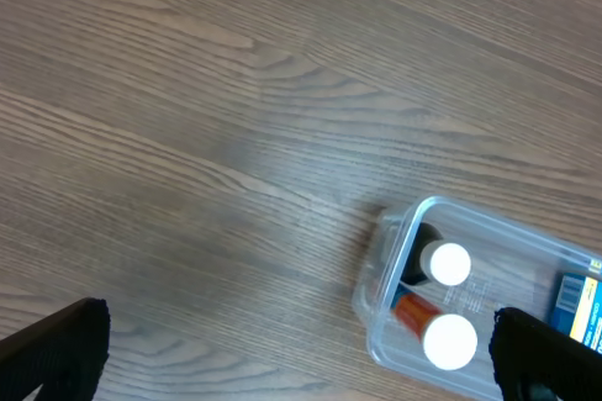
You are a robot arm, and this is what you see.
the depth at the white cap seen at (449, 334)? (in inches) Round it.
10 in
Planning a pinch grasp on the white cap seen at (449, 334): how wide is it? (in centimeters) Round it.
3 cm
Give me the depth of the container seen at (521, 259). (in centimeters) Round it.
41 cm
